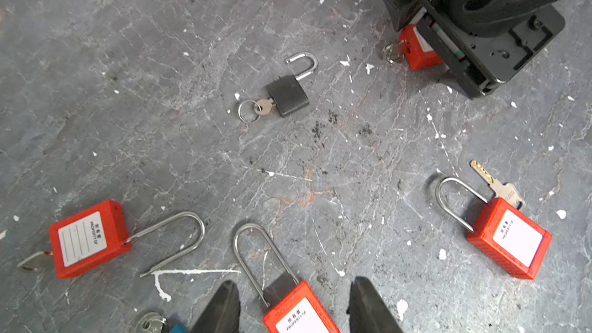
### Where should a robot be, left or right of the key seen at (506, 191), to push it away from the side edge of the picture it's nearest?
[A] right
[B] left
A

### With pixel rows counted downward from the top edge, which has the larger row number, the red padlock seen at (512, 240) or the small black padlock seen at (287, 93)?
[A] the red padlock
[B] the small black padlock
A

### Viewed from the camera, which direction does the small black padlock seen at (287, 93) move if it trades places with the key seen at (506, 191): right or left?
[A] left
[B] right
B

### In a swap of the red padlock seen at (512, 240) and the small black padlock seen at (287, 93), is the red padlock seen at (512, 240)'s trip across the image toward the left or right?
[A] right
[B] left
B

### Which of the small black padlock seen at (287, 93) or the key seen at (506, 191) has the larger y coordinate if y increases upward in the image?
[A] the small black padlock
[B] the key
A

